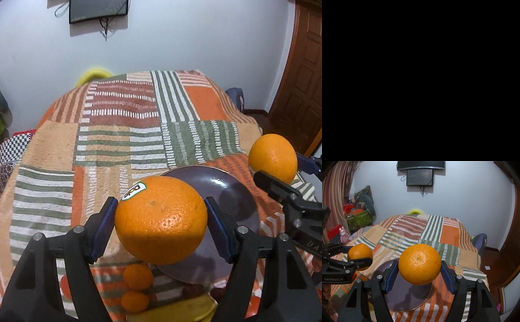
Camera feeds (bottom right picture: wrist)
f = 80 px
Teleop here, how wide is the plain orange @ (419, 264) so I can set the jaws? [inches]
around 2.4 inches
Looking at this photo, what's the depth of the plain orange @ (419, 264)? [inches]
around 3.6 inches
